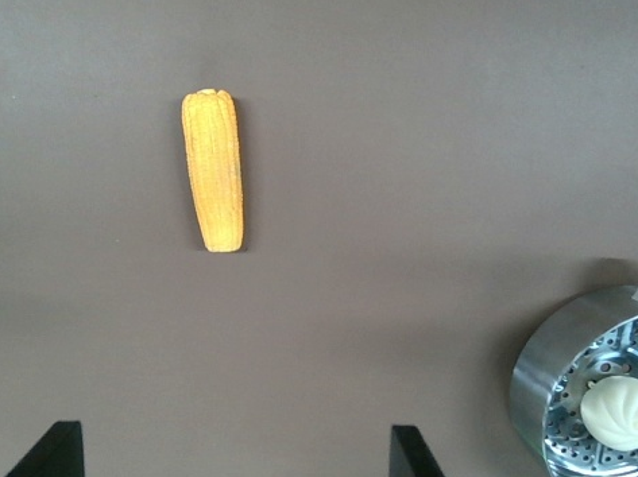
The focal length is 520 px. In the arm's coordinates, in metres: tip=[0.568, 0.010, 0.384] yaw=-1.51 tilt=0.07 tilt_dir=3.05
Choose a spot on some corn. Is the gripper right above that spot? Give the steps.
Corn: pixel (208, 109)
Going straight down, the gripper lands at: (265, 237)
Offset right in the picture ≈ -0.048 m
Offset up in the picture ≈ 0.126 m
Picture right, in the arm's axes = (cos(yaw), sin(yaw)) = (cos(-1.51), sin(-1.51)) = (0.061, -0.998)
Picture up, in the arm's axes = (-sin(yaw), cos(yaw)) = (0.998, 0.061)
Move = offset right * picture right + offset up * picture up = -0.048 * (0.061, -0.998) + 0.126 * (0.998, 0.061) = (0.123, 0.056) m
Goal = tip + move = (0.568, 0.010) + (0.123, 0.056) = (0.691, 0.066) m
Distance to move = sqrt(0.123^2 + 0.056^2) = 0.135 m
Lined up (within 0.02 m)? 0.135 >= 0.02, so no
